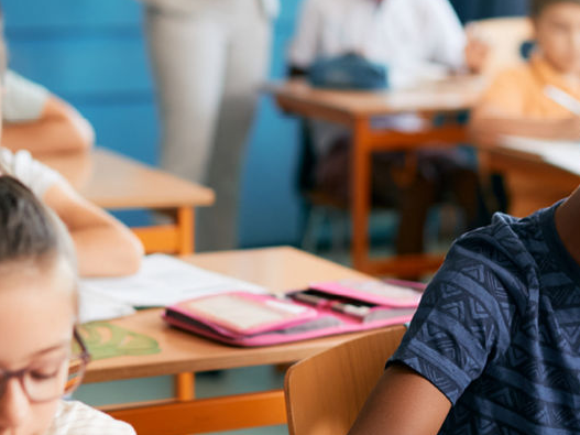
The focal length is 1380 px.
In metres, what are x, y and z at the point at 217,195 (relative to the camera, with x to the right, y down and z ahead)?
(-0.24, -0.07, 4.53)

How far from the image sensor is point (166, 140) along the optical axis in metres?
4.48

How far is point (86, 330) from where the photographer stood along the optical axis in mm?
1901

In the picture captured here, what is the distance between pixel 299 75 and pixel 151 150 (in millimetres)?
882

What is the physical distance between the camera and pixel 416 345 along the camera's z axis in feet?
4.31

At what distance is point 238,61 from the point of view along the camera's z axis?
4540 mm

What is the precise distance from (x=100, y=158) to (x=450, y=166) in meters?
1.48

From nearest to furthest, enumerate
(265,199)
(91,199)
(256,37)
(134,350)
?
(134,350) < (91,199) < (256,37) < (265,199)

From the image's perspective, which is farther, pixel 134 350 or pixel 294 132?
pixel 294 132

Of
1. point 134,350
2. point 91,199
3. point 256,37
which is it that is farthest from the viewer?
point 256,37

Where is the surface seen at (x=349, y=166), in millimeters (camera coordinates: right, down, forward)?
(186, -159, 4320)

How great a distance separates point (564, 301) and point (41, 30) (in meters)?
3.90

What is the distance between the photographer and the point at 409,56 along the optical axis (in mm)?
4864

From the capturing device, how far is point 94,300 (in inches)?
80.9

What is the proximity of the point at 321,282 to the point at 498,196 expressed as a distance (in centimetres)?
169

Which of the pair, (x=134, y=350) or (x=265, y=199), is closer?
(x=134, y=350)

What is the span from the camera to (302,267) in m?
2.35

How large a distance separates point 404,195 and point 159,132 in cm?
117

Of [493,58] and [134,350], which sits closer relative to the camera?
[134,350]

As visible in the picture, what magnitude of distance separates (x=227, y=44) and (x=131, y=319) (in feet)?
8.61

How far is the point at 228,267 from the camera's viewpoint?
2.34m

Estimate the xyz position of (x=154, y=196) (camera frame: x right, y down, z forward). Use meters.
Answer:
(-0.27, -0.04, 2.77)

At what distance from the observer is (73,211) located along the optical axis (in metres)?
2.23
